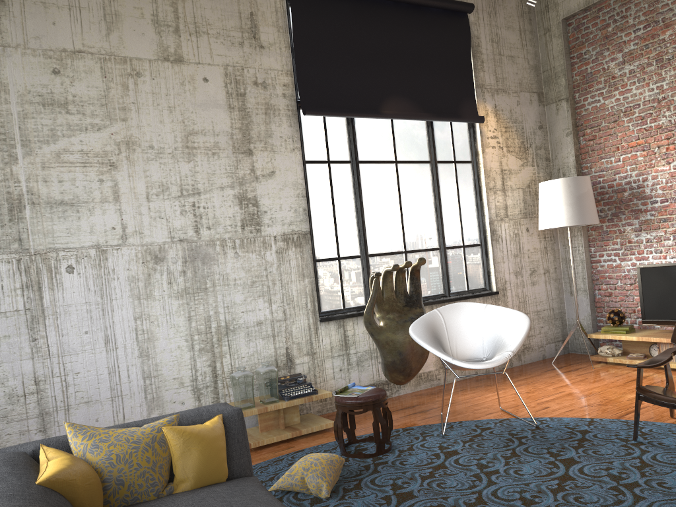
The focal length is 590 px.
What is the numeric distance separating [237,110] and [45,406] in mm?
3127

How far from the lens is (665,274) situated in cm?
644

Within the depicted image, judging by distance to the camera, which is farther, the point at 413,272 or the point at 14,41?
the point at 413,272

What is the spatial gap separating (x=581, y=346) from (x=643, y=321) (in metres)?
1.17

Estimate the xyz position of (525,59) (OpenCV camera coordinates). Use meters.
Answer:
(2.46, -2.80, 7.71)

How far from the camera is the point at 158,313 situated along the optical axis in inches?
204

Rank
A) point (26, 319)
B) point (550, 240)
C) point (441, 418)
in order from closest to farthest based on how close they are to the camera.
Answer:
1. point (26, 319)
2. point (441, 418)
3. point (550, 240)

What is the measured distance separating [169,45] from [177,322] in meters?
2.52

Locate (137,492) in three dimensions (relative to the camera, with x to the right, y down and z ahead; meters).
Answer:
(-0.85, 0.93, 2.47)

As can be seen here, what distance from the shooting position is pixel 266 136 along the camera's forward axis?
5785 millimetres

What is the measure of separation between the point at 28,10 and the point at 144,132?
1.28m

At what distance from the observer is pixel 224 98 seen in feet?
18.3

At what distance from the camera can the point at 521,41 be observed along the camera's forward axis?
303 inches

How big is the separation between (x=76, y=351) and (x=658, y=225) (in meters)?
6.31

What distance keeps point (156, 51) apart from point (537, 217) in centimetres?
507

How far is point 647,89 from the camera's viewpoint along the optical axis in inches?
267

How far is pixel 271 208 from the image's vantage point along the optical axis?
5.78 metres

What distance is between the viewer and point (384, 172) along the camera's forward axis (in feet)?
21.7

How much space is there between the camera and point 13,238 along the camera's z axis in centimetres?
464

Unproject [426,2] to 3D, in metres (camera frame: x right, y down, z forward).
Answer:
(1.02, -3.11, 6.73)

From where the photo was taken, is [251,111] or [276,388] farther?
[251,111]

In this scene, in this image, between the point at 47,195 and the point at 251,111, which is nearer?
the point at 47,195

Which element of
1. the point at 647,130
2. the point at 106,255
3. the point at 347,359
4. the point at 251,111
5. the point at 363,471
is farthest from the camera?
the point at 647,130
